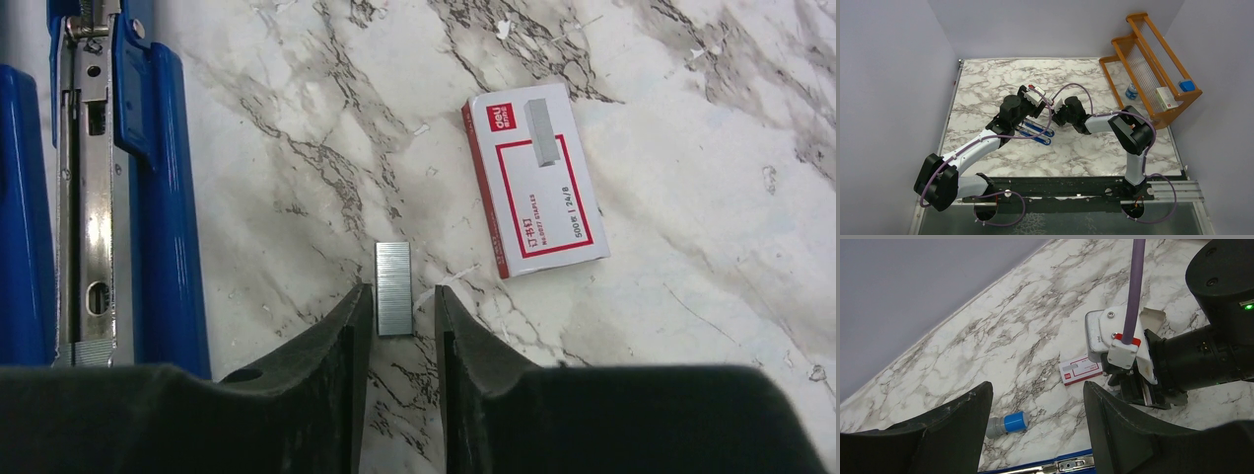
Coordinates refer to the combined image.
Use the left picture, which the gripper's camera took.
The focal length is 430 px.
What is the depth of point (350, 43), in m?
0.169
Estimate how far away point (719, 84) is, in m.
0.182
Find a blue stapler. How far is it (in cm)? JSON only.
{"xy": [163, 196], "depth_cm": 14.4}
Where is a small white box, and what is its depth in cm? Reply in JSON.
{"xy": [534, 179], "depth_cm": 15.6}
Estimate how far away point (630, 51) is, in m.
0.181
